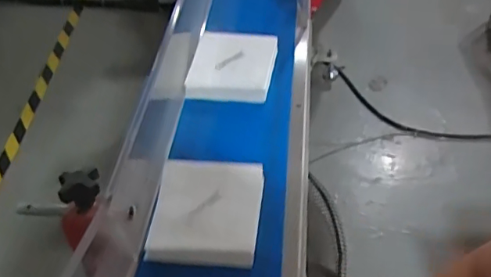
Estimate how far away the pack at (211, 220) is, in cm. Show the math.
Opposite edges: (153, 214), (259, 214)
True span ≈ 11.7 cm
Span in the image = 259 - 153 = 106 px
Focal length ≈ 510 px
Distance from the camera = focal length · true span / span in the image = 510 · 11.7 / 106 = 56.3 cm
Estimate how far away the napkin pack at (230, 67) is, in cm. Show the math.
Opposite edges: (189, 67), (274, 67)
True span ≈ 12.3 cm
Span in the image = 274 - 189 = 85 px
Distance from the camera = focal length · true span / span in the image = 510 · 12.3 / 85 = 73.8 cm
